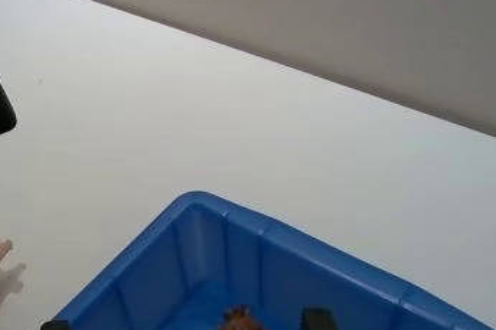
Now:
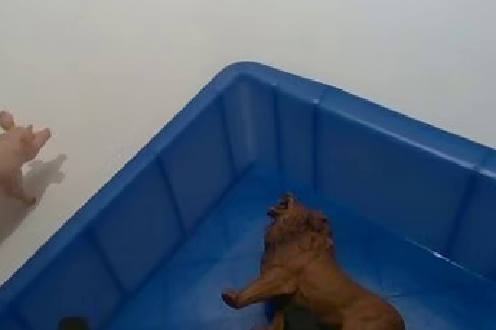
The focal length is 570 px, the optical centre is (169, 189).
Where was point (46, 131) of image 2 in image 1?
[8, 243]
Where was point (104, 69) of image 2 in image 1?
[66, 180]
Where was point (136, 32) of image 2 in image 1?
[97, 145]
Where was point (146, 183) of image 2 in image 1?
[103, 305]
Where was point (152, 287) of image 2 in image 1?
out of view
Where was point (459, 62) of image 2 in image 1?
[390, 188]
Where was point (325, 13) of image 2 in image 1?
[271, 136]
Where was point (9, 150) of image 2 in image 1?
out of view
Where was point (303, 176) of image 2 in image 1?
[250, 295]
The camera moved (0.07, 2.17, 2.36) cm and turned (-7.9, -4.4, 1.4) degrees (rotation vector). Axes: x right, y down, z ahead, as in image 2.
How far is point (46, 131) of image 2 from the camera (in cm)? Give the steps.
Same point in image 1: (8, 243)
Lens distortion: small
Without the rotation = (8, 243) rotated by (7.9, 4.4, -1.4) degrees = (55, 167)
Parallax in y = 167 - 131 = 36 px
Pixels from centre = 167 - 189 = -22 px
Depth = (focal length * move down - pixels from centre * move ahead) / parallax = (570 * 2.17 - (-22) * 2.36) / 36 = (1236.9 - (-51.92)) / 36 = 1288.82 / 36 = 35.8 cm
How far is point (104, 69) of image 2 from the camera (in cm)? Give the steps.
Same point in image 1: (66, 180)
Lens distortion: small
Without the rotation = (66, 180) rotated by (7.9, 4.4, -1.4) degrees = (109, 103)
Parallax in y = 103 - 69 = 34 px
Pixels from centre = 103 - 189 = -86 px
Depth = (focal length * move down - pixels from centre * move ahead) / parallax = (570 * 2.17 - (-86) * 2.36) / 34 = (1236.9 - (-202.96)) / 34 = 1439.86 / 34 = 42.3 cm
